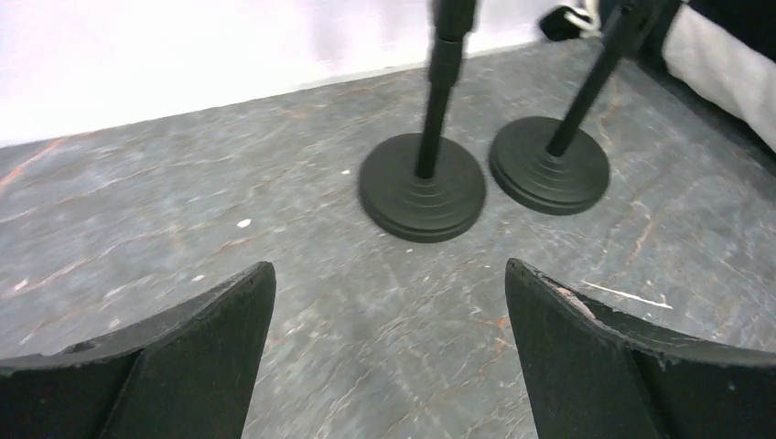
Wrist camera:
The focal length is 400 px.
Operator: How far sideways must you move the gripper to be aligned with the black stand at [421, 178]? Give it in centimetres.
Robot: right 2.6
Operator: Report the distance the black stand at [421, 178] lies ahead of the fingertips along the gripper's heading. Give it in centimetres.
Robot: 15.8
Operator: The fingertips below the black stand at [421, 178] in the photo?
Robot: yes
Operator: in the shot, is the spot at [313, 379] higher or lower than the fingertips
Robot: lower
